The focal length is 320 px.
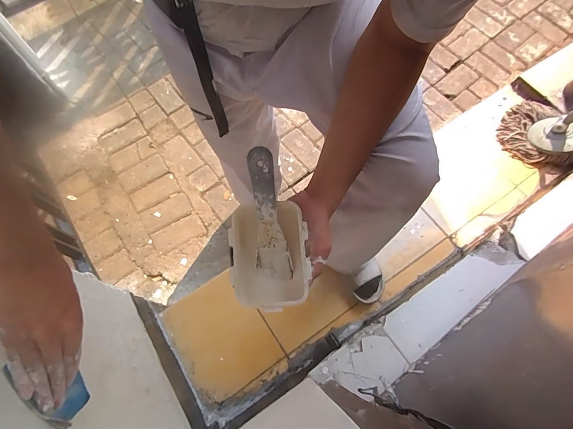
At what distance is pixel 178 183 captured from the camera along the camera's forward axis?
132.6cm

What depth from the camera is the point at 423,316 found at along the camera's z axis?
0.78 metres

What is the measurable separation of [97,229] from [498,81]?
1832 mm

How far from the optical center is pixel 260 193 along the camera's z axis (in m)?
0.42

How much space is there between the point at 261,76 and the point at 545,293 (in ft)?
2.02

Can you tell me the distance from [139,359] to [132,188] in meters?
0.85

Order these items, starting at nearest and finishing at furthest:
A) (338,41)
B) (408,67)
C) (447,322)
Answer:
(408,67)
(338,41)
(447,322)

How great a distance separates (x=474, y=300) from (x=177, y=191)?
1081mm

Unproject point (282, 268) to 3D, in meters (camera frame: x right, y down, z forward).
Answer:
(-0.006, 0.075, 0.447)

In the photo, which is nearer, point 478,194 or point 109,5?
point 478,194

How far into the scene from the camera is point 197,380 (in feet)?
2.76

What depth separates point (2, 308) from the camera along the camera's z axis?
30.9 centimetres

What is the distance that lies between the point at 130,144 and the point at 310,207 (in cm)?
119.7

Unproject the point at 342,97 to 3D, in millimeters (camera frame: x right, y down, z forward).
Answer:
(76, -161, 449)

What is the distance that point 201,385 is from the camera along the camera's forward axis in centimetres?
83.9

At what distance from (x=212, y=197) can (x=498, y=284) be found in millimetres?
991

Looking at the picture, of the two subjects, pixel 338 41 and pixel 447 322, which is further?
pixel 447 322

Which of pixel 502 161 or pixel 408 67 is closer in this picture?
pixel 408 67

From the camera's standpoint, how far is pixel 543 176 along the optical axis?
1.07 metres

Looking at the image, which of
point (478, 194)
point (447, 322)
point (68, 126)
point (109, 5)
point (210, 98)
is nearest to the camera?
point (210, 98)

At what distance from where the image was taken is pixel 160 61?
148.9cm

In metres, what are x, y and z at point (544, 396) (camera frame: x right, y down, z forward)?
(0.277, 0.197, 0.365)

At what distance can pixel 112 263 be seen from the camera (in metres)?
1.23
